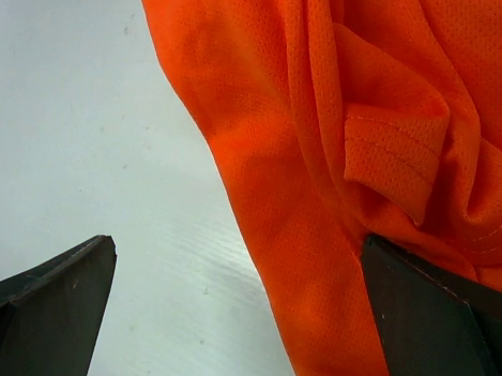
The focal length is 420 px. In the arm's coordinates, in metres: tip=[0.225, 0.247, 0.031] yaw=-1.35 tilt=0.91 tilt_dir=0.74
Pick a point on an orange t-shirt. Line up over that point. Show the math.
Orange t-shirt: at (379, 81)
Spot straight below the gripper: (245, 242)
Offset right in the picture ≈ 0.046 m
Offset up in the picture ≈ 0.054 m
Picture right, in the arm's axes = (cos(yaw), sin(yaw)) = (cos(-1.35), sin(-1.35)) = (0.219, -0.976)
Picture up, in the arm's axes = (-sin(yaw), cos(yaw)) = (0.976, 0.219)
Move = offset right · picture right + offset up · picture up = 0.046 · (0.219, -0.976) + 0.054 · (0.976, 0.219) = (0.063, -0.033) m
Goal = tip + move = (0.225, 0.247) + (0.063, -0.033) = (0.288, 0.214) m
Length of the move = √(0.063² + (-0.033)²) = 0.071 m
Lined up before the move (within 0.02 m)? 0.071 ≥ 0.02, so no
